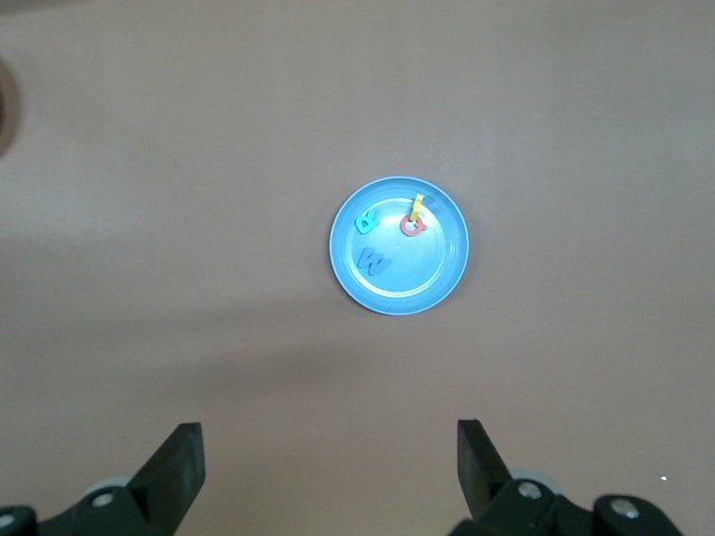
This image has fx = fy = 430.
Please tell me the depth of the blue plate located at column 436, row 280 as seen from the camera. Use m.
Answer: 0.629 m.
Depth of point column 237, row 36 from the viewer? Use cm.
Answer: It's 61.3 cm away.
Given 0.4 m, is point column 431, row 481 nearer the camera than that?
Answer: no
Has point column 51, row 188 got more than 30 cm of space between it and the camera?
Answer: yes
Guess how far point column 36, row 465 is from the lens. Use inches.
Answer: The camera is 26.1 in from point column 36, row 465.
